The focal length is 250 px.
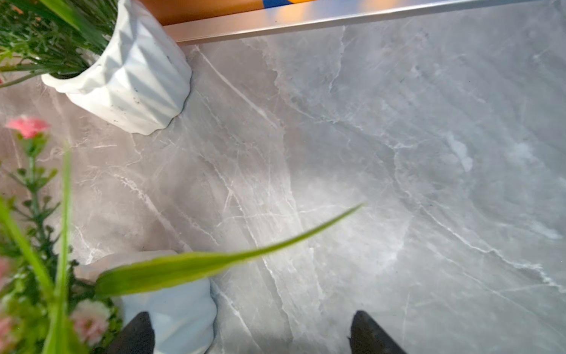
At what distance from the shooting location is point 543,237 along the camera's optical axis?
16.9 cm

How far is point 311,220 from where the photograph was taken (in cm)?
19.1

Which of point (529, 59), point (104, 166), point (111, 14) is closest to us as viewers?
point (111, 14)

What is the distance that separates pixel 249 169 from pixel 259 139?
0.080 ft

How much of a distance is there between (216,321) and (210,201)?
3.42 inches

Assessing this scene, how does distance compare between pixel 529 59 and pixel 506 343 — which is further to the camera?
pixel 529 59

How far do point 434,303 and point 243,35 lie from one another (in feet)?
0.800

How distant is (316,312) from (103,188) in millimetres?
218

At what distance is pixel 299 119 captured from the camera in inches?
8.21

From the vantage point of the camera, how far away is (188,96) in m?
0.232

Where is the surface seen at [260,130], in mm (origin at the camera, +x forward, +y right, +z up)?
(212, -20, 36)

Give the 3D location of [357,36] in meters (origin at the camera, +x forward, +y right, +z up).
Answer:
(0.214, 0.057, 0.104)

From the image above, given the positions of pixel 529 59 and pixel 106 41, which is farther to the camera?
pixel 529 59

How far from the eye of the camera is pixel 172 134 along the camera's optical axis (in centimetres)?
22.7

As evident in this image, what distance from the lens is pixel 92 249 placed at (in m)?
0.217

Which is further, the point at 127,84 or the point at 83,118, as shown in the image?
the point at 83,118

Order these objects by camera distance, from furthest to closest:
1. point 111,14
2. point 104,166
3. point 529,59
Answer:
1. point 104,166
2. point 529,59
3. point 111,14

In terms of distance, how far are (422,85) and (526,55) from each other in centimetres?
6.2

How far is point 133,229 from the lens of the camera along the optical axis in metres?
0.214

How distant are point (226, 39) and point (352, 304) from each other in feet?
0.764

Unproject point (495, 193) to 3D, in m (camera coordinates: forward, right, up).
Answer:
(0.177, 0.130, -0.010)

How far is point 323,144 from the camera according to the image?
201 mm

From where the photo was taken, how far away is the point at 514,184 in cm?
17.6
